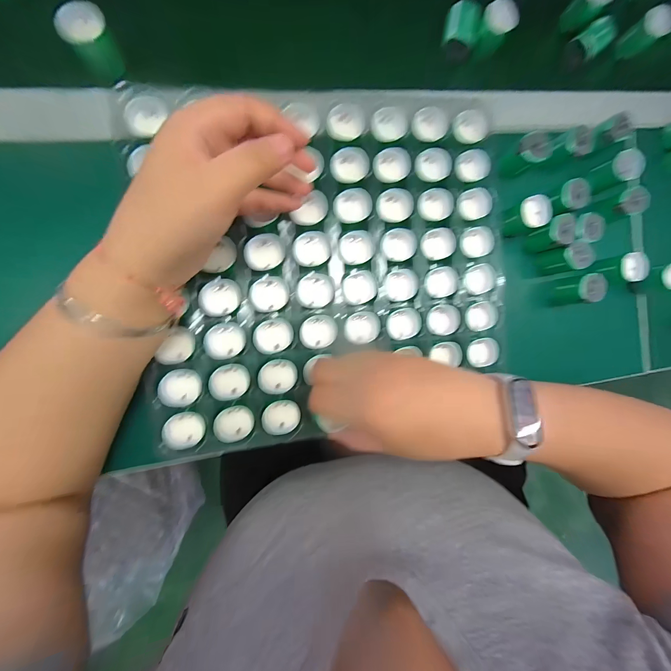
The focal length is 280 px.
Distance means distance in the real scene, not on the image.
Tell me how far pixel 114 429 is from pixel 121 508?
21.75 inches

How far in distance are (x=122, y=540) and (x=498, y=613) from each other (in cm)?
78.3

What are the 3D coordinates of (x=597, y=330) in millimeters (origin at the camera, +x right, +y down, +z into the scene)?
(350, -7, 379)

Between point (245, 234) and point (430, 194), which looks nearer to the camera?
point (245, 234)

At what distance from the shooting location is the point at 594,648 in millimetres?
137

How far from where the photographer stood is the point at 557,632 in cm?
14.4

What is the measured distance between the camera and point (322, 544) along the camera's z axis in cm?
18.2

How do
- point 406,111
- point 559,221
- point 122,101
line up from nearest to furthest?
point 122,101 → point 406,111 → point 559,221

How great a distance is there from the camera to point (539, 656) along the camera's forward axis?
0.137 m

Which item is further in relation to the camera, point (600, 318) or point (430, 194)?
point (600, 318)

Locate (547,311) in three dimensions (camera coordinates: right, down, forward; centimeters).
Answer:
(31.7, -3.5, 42.4)

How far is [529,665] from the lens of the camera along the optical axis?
5.30 inches

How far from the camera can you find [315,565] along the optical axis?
17.3 cm

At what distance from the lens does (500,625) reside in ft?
0.486

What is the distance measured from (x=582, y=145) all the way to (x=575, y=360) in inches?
10.84

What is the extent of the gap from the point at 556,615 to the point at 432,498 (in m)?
0.078

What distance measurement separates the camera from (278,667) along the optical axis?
0.138 metres

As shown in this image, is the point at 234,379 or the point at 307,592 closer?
the point at 307,592

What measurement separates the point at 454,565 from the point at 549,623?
0.047m

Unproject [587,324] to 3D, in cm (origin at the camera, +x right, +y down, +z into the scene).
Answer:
(34.4, -1.5, 38.8)

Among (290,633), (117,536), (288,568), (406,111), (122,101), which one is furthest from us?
(117,536)

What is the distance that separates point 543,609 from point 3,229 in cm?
81.3

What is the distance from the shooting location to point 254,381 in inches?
9.52
